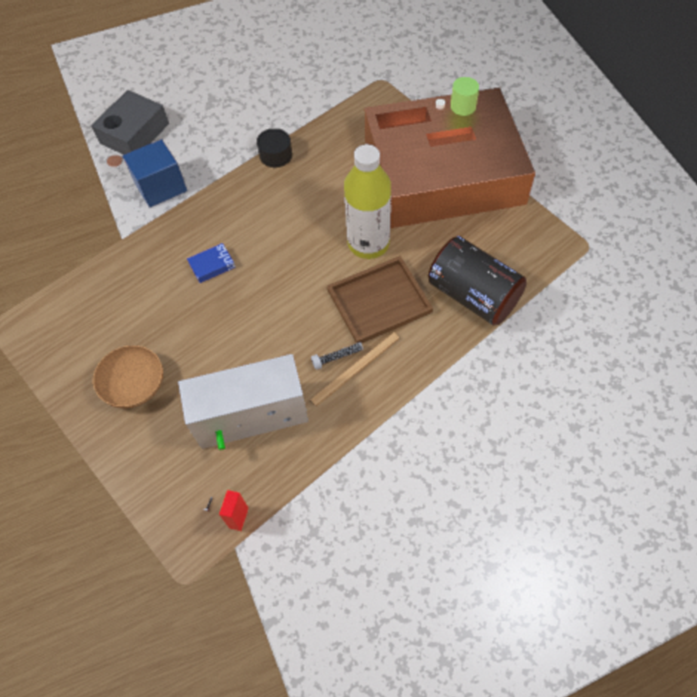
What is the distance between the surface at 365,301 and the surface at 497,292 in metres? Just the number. 0.180
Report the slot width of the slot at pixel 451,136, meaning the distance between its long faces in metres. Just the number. 0.025
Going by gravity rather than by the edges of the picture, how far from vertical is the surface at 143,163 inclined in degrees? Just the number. 90
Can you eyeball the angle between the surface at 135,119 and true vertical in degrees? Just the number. 89
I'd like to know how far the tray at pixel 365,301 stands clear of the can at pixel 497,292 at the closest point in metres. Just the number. 0.014
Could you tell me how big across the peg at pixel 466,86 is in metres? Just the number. 0.037
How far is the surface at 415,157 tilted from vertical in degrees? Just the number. 90
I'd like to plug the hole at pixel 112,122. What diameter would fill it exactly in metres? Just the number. 0.028
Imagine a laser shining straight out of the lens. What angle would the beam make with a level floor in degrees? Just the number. 62
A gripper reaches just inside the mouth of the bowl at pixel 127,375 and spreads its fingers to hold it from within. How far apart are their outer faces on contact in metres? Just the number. 0.080
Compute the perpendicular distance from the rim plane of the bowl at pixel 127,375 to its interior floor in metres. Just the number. 0.024
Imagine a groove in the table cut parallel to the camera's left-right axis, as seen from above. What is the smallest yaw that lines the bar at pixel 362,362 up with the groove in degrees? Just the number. 41
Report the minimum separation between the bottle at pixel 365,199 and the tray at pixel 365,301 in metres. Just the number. 0.018
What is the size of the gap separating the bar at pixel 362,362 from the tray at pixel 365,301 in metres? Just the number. 0.007
